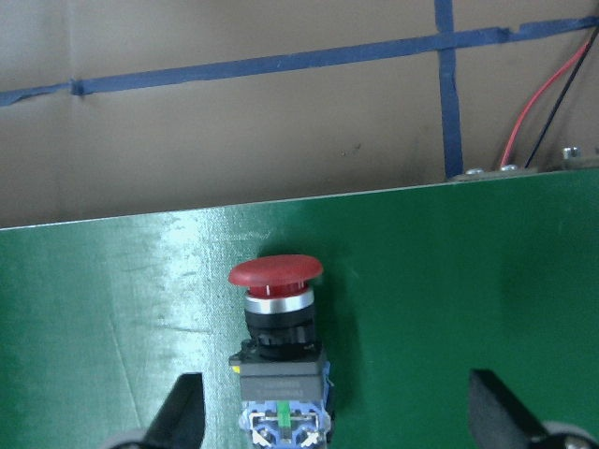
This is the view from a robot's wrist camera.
Input: Give the vertical distance between the gripper's pointing direction and the red button in the hand-mounted camera view.
A) up by 0.034 meters
B) down by 0.034 meters
Output: A
Input: Does reaching the red button mean moving the hand left or right?
A) right
B) left
Output: B
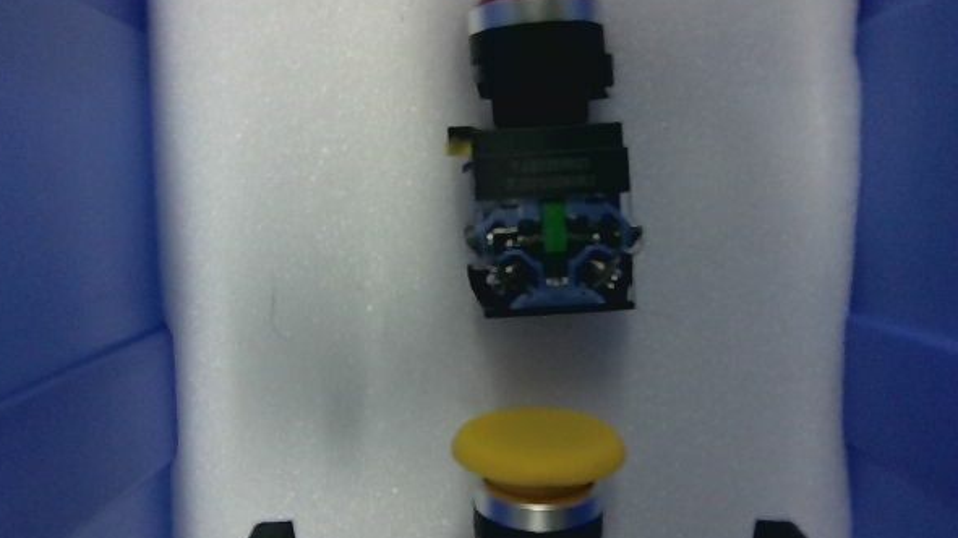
Input: Give the vertical distance between the gripper's pointing direction and the white foam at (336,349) in the hand-mounted camera view.
A) up by 0.033 meters
B) down by 0.033 meters
Output: A
Input: Does reaching the white foam mean moving the hand left or right?
A) right
B) left
Output: B
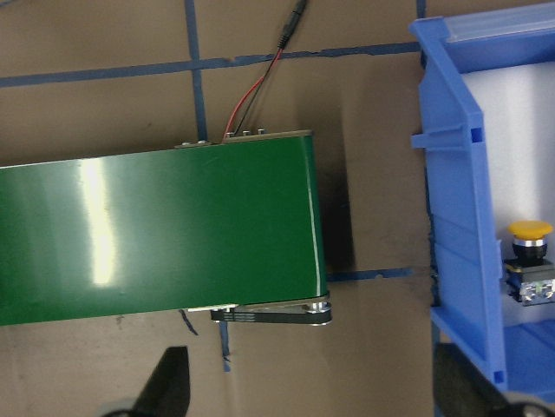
Input: Give the vertical distance between the gripper's pointing direction and the yellow button in the hand-mounted camera view. Use meters.
Output: Up by 0.013 meters.
Input: Does reaching the yellow button mean moving the hand left or right?
A) right
B) left
Output: A
